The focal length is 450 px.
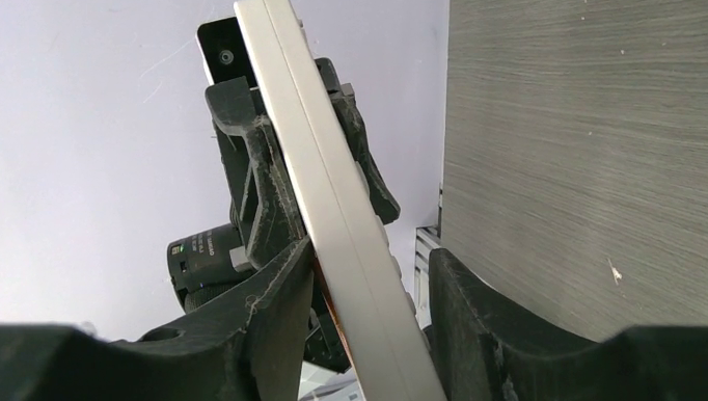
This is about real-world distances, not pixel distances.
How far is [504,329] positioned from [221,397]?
1.86 inches

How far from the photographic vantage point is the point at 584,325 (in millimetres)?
424

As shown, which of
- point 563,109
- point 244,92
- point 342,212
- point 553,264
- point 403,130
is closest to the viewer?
point 342,212

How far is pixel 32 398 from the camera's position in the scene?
36 millimetres

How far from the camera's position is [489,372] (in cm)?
7.2

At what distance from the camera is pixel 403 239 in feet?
2.513

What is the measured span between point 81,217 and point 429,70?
0.522m

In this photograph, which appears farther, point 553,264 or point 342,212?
point 553,264

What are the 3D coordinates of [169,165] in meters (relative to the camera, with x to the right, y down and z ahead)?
(-0.244, -0.046, 0.612)

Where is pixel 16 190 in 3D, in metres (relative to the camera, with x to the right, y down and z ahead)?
(-0.413, -0.012, 0.570)

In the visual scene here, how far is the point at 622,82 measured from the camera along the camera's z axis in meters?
0.354

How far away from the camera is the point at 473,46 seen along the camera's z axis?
552mm

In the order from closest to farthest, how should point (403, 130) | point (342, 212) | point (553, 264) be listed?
point (342, 212) < point (553, 264) < point (403, 130)

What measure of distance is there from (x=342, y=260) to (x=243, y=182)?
0.111 meters

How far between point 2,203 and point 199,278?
444 millimetres

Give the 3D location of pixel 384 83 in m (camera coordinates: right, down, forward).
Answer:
(0.046, -0.173, 0.665)

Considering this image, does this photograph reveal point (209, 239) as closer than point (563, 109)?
Yes

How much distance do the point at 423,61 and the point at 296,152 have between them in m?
0.583

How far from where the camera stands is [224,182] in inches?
25.24

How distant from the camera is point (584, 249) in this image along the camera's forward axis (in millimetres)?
413

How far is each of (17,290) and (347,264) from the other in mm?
661

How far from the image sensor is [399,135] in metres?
0.697

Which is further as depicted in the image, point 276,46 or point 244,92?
point 244,92
